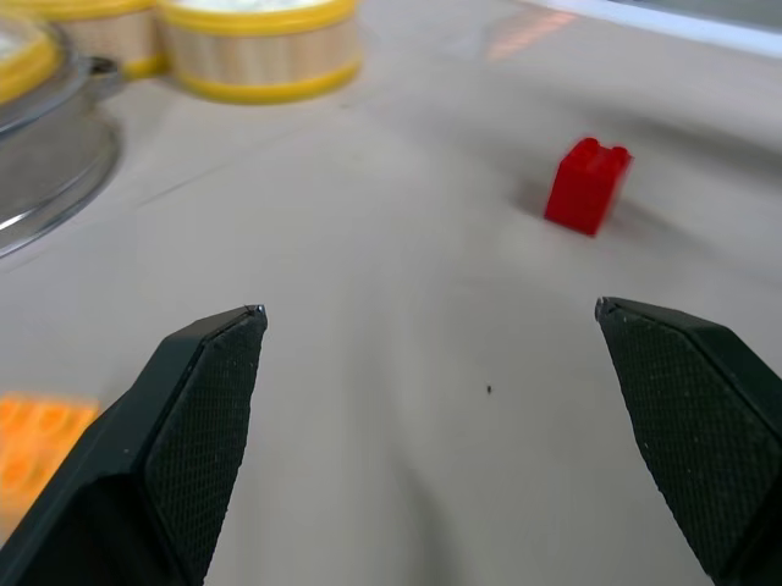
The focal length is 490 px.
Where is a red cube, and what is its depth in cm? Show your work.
Pixel: (587, 183)
Endpoints: (567, 227), (602, 145)
Size in pixels = sqrt((602 - 567)**2 + (227 - 145)**2) = 89 px
Real size ~ 4.8 cm
Distance from the camera = focal length * real size / size in pixels = 490 * 4.8 / 89 = 26.4 cm
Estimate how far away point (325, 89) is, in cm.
41.9
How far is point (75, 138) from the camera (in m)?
0.291
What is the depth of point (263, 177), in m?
0.335
